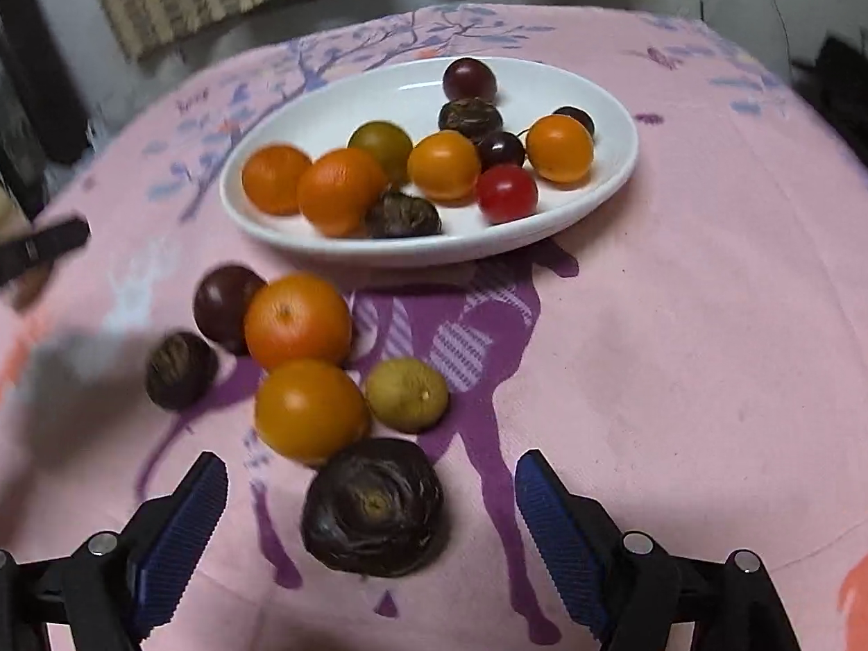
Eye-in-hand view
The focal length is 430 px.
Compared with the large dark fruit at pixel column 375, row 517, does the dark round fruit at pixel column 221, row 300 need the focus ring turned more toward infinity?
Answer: yes
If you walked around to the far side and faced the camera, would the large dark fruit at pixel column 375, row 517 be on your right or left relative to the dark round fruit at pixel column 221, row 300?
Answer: left
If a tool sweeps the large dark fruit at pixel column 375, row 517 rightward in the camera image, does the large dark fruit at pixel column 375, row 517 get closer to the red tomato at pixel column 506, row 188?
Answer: yes
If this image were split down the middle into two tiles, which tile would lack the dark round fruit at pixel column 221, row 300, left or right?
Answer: right
